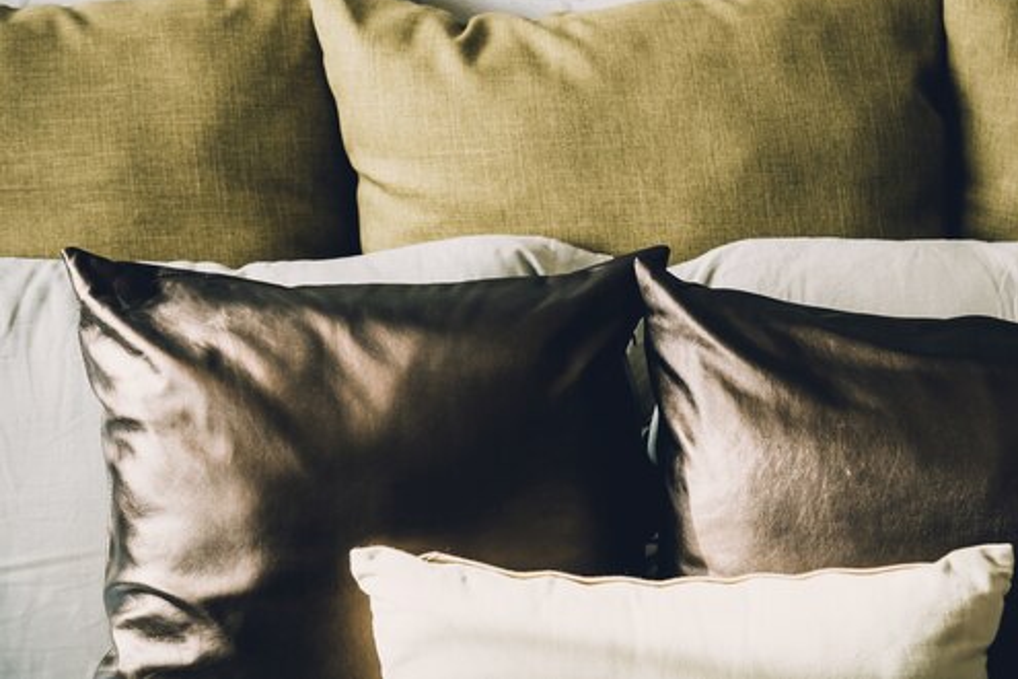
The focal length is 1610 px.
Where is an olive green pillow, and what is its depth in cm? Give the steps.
Position in the image: (650, 110)
Opposite edges: (342, 116), (934, 110)
Size in pixels = √((934 − 342)² + (116 − 110)²) = 592 px
Physical size ≈ 46.9 cm
Distance = focal length × physical size ÷ size in pixels = 1610 × 46.9 ÷ 592 = 127.5 cm
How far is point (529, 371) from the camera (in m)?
1.08
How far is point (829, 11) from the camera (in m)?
1.31
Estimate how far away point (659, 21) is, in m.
1.29
